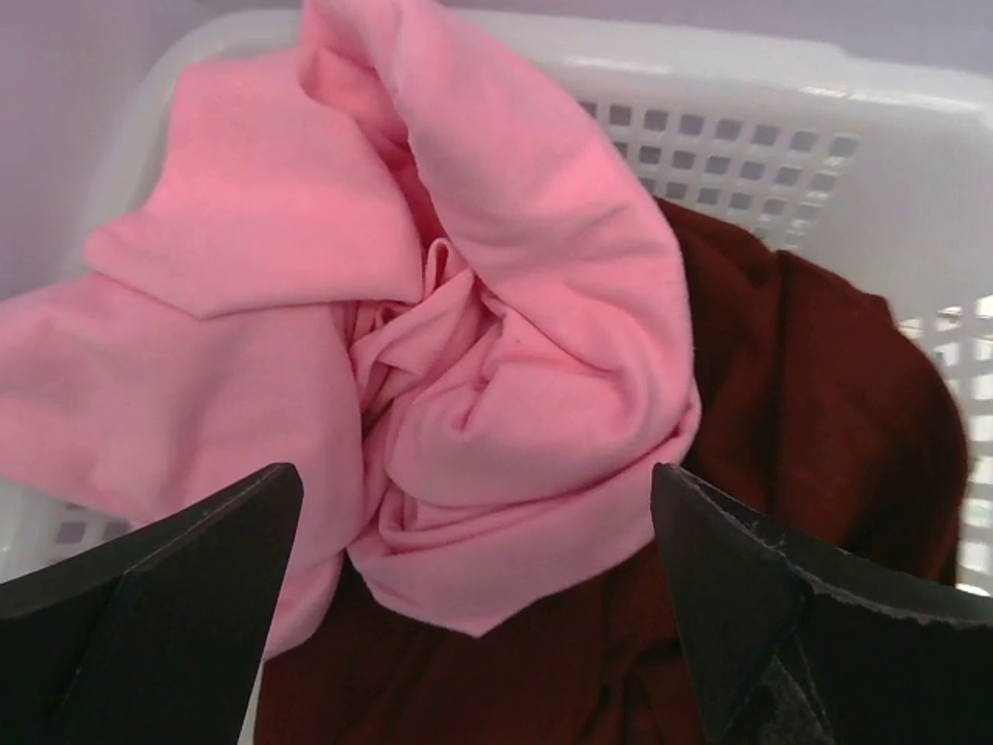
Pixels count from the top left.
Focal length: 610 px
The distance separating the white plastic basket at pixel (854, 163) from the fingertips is 13.1 cm.
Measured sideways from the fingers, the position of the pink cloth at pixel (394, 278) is 2.3 cm to the left.
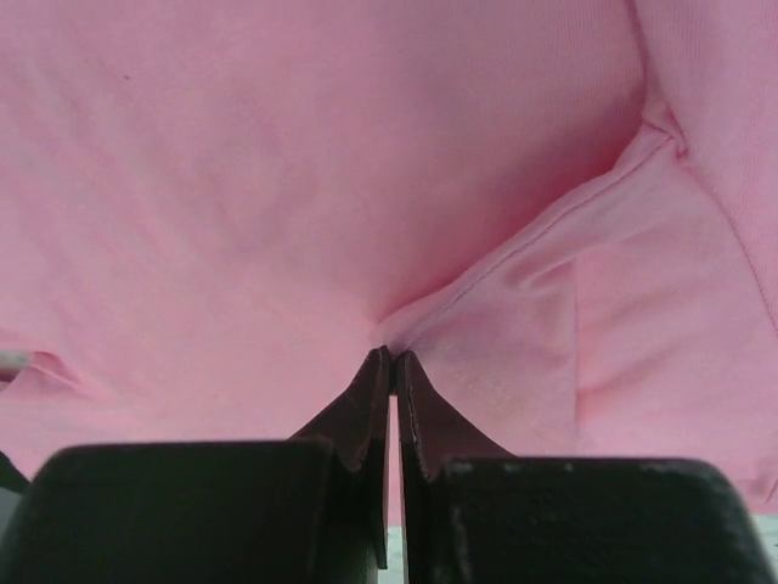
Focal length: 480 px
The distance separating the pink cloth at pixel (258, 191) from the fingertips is 6.5 cm.
